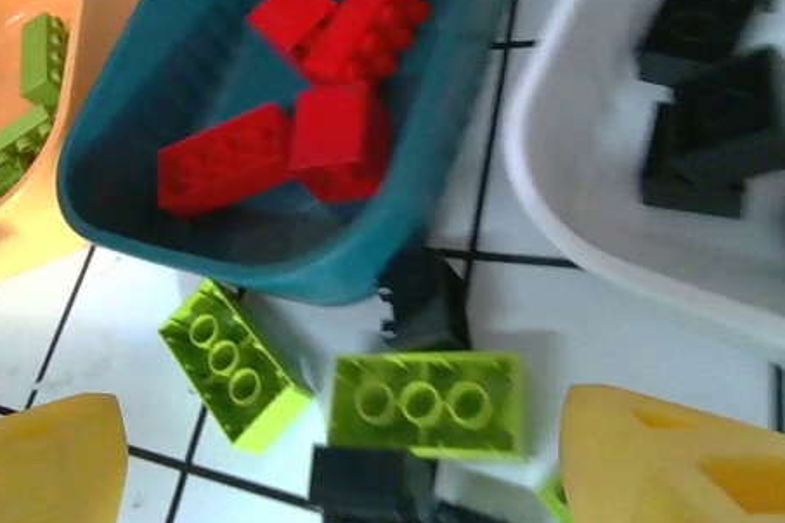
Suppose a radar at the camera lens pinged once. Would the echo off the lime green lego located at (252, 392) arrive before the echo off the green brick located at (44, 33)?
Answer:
yes
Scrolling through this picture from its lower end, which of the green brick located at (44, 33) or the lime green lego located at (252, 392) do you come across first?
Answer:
the lime green lego
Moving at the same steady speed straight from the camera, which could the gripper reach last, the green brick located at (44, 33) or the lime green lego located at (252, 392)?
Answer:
the green brick
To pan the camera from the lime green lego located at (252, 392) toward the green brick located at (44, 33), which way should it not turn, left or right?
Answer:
right
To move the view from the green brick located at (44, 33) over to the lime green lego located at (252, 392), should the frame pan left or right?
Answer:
right
